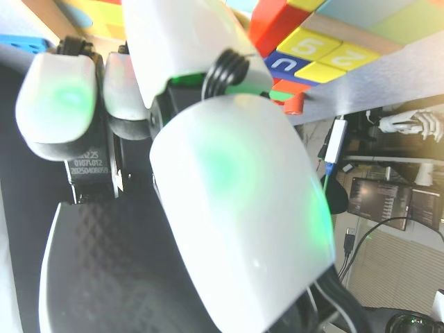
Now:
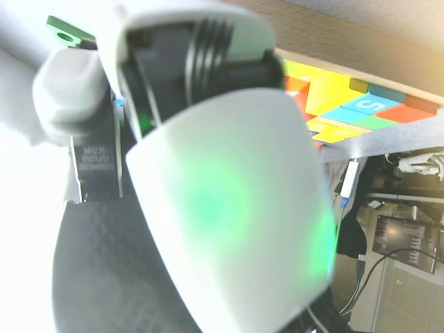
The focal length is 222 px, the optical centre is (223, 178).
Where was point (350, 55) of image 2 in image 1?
out of view
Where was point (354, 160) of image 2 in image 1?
[341, 118]
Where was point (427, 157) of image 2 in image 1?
[410, 115]
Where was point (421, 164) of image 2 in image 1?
[403, 122]
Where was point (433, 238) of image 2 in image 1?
[405, 197]
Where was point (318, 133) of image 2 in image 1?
[306, 65]
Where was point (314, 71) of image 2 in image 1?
out of view
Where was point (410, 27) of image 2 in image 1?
out of view
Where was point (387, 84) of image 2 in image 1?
out of view
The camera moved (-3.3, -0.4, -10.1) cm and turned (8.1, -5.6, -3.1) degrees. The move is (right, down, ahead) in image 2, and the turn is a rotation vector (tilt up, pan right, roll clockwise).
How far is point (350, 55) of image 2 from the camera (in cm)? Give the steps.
Match in image 1: out of view, so can't triangulate
Depth by eye: about 14.0 cm
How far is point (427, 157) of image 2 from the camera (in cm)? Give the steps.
Match in image 1: (410, 115)
Lens distortion: too large to triangulate
Depth by eye: about 88.4 cm
